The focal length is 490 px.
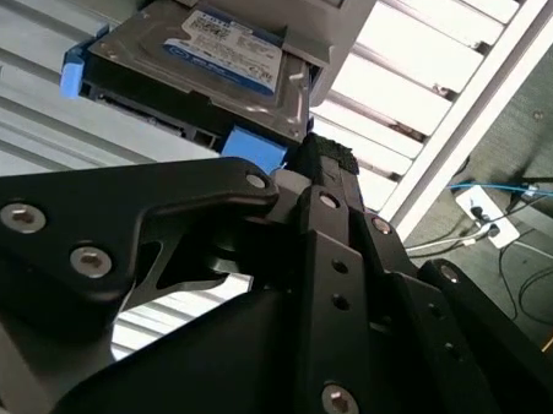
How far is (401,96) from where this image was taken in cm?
36.3

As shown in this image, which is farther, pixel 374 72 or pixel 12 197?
pixel 374 72

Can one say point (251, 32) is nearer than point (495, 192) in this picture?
Yes

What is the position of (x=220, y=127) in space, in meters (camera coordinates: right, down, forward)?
(-0.025, -0.035, 0.217)

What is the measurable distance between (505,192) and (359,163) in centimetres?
109.4

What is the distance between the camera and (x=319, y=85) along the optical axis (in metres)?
0.324

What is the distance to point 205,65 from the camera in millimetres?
237

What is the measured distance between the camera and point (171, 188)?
0.316 ft

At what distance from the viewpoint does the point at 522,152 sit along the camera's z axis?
4.198 ft

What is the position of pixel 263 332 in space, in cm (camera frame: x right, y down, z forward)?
(-0.2, 2.0, 8.0)

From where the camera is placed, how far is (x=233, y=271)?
0.111 m

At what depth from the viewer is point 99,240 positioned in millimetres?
76

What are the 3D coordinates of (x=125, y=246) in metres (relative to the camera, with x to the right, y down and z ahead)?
(-0.024, 0.006, 0.078)

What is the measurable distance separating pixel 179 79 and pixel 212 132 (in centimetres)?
2.7

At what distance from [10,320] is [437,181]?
37.2 cm

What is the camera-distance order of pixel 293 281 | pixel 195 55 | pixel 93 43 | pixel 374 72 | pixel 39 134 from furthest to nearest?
pixel 39 134 → pixel 374 72 → pixel 195 55 → pixel 93 43 → pixel 293 281

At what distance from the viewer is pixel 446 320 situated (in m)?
0.091

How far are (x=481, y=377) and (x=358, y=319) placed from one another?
22mm

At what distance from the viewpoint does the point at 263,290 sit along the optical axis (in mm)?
90

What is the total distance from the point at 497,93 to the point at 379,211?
0.134 meters

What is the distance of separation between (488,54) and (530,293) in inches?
55.93

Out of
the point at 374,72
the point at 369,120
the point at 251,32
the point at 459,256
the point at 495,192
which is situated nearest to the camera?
the point at 251,32

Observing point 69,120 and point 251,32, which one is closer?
point 251,32
